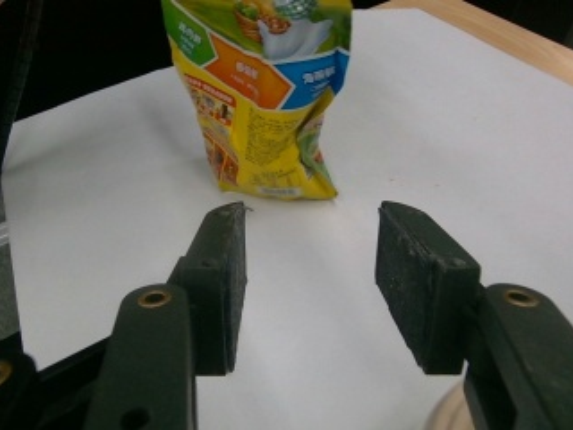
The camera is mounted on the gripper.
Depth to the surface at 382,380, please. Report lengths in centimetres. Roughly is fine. About 22 cm from the camera.
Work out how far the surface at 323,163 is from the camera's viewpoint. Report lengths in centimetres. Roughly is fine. About 30 cm.
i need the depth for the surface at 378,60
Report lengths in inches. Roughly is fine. It's about 17 in away.
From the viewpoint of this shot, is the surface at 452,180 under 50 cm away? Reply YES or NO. YES
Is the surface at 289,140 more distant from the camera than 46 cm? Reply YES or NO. NO
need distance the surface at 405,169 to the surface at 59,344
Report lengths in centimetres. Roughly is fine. 28 cm or so.
